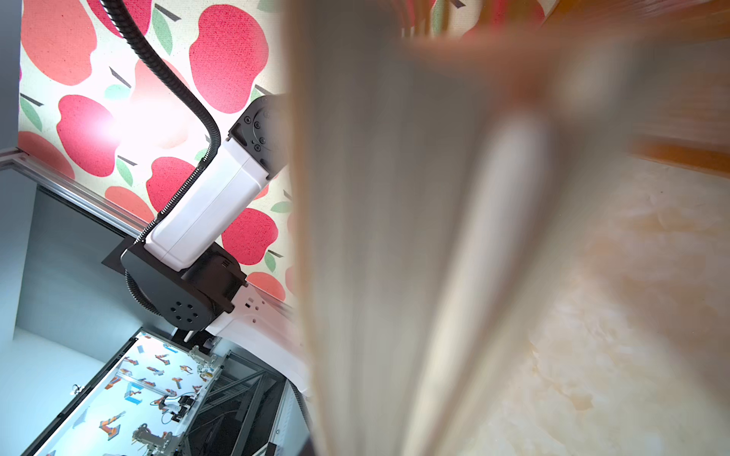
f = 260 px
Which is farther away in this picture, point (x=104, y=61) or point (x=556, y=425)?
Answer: Point (x=104, y=61).
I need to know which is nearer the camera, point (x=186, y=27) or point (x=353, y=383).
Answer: Point (x=353, y=383).
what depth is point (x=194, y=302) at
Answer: About 0.299 meters.
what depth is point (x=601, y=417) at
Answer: About 0.242 meters.
